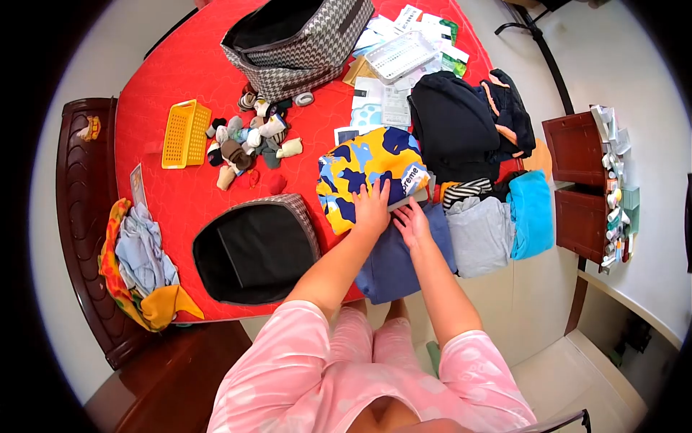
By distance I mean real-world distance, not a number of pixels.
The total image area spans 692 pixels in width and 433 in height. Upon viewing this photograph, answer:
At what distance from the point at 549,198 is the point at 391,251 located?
596 millimetres

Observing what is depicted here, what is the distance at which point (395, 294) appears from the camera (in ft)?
1.99

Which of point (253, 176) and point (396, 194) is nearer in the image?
point (396, 194)

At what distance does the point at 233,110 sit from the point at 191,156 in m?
0.24

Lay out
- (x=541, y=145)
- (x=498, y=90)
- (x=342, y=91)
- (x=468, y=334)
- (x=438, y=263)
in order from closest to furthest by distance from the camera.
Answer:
1. (x=468, y=334)
2. (x=438, y=263)
3. (x=498, y=90)
4. (x=342, y=91)
5. (x=541, y=145)

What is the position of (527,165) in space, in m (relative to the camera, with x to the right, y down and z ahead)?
(0.727, -0.259, 0.775)

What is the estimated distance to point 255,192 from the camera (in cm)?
73.1

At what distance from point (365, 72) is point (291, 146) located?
0.36 meters

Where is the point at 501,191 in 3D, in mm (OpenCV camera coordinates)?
(463, -109, 652)

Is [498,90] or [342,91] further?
[342,91]

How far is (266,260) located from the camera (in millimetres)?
765

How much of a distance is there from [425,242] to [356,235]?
0.15 m

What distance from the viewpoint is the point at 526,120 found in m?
0.51

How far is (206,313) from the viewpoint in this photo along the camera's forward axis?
33.99 inches

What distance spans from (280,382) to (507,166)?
0.89m

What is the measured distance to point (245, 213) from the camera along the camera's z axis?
750 millimetres

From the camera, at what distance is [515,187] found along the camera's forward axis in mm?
613

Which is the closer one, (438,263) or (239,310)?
(438,263)

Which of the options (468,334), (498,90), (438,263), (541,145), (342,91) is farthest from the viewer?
(541,145)

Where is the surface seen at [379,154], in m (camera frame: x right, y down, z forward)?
(0.037, -0.193, 0.599)

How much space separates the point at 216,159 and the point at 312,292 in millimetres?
688

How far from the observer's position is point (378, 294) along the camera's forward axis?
60.5cm

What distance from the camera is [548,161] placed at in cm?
80.8
